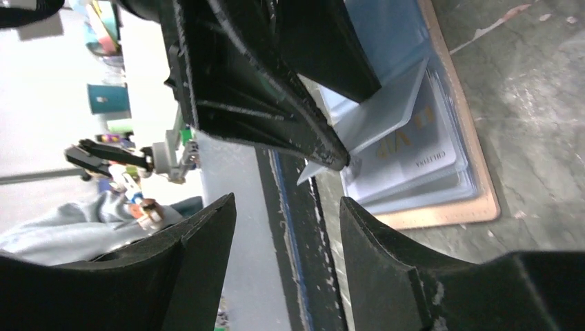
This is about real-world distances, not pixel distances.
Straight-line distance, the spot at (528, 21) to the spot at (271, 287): thirty-eight centimetres.
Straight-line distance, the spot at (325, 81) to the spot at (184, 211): one hundred five centimetres.
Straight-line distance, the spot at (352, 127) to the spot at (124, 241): one hundred nine centimetres.
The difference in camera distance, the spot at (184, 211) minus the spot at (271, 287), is seventy-one centimetres.
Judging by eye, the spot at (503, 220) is fourteen centimetres from the camera.
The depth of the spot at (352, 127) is eighteen centimetres.
